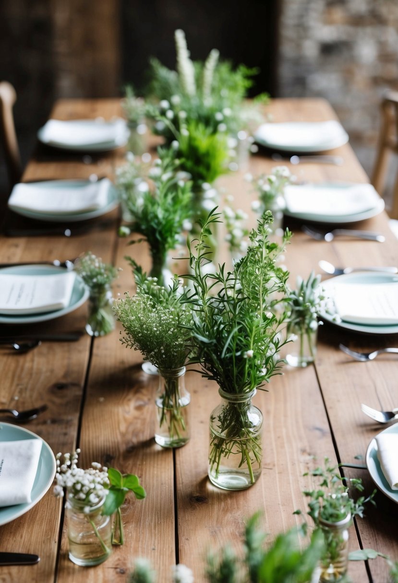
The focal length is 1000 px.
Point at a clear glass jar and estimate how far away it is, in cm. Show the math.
Pixel: (235, 442)
Edge pixels: (233, 489), (237, 394)
Apparent size = √((237 - 233)² + (489 - 394)²) = 95 px
Real size ≈ 14.6 cm
Depth = focal length · real size / apparent size = 1000 · 14.6 / 95 = 153.7 cm
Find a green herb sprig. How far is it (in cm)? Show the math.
Pixel: (157, 207)
Edge pixels: (159, 282), (160, 148)
Apparent size = √((160 - 159)² + (282 - 148)²) = 134 px
Real size ≈ 25.5 cm
Depth = focal length · real size / apparent size = 1000 · 25.5 / 134 = 190.3 cm
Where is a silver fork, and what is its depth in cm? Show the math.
Pixel: (343, 233)
Edge pixels: (304, 232), (384, 237)
Apparent size = √((384 - 304)² + (237 - 232)²) = 80 px
Real size ≈ 17.9 cm
Depth = focal length · real size / apparent size = 1000 · 17.9 / 80 = 223.8 cm
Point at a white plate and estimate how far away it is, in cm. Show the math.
Pixel: (69, 216)
Edge pixels: (10, 207), (118, 201)
Apparent size = √((118 - 10)² + (207 - 201)²) = 108 px
Real size ≈ 25.3 cm
Depth = focal length · real size / apparent size = 1000 · 25.3 / 108 = 234.3 cm
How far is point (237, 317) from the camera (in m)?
1.48
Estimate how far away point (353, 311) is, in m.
1.87
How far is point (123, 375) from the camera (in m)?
1.78
